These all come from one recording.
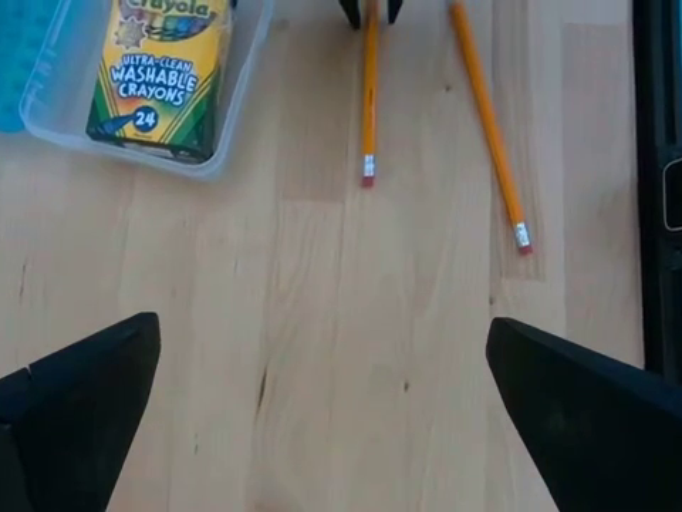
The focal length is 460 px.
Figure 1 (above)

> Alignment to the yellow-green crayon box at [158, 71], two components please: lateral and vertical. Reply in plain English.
You'd go 0.085 m left and 0.068 m up.
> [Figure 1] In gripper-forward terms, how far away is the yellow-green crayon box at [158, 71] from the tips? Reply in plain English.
Around 0.200 m to go.
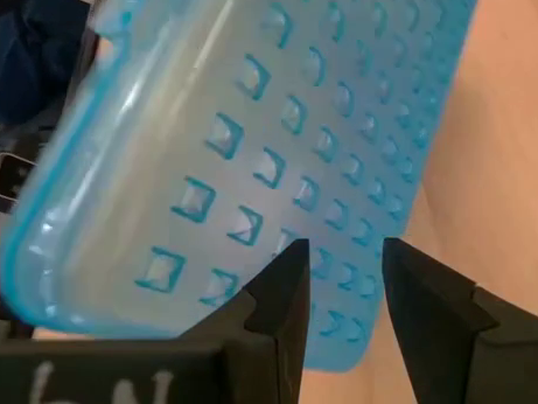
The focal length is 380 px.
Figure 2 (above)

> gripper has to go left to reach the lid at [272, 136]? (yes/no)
Yes
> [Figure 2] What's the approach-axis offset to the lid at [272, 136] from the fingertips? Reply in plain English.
0.017 m or so.
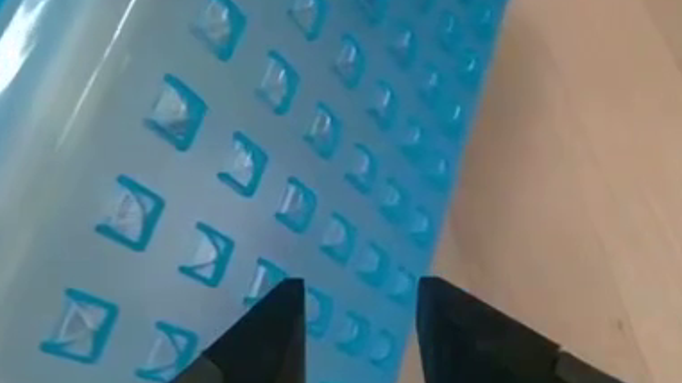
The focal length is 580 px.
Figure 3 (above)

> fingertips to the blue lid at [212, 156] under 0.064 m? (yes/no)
Yes
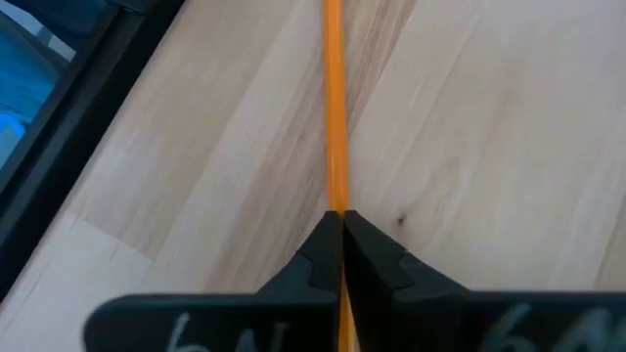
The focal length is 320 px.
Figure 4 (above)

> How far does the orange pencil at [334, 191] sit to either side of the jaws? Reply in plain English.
From here, 0.003 m left.
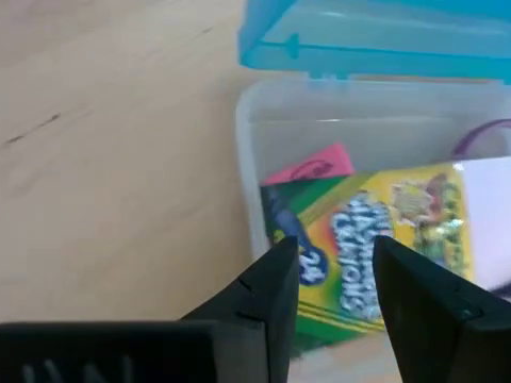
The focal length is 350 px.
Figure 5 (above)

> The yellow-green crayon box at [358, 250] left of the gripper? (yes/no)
No
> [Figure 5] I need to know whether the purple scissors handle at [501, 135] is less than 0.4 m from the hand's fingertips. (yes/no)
Yes
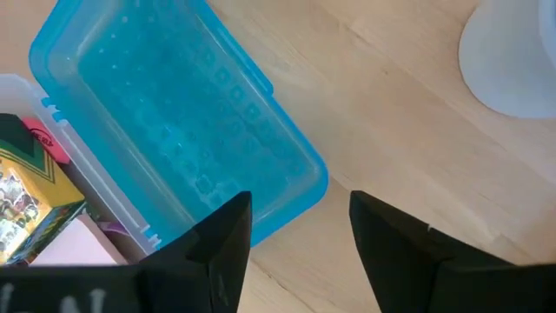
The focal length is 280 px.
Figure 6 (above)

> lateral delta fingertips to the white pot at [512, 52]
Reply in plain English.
Approximately 0.108 m right.
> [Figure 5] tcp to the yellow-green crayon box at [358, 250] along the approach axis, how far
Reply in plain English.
0.042 m or so.
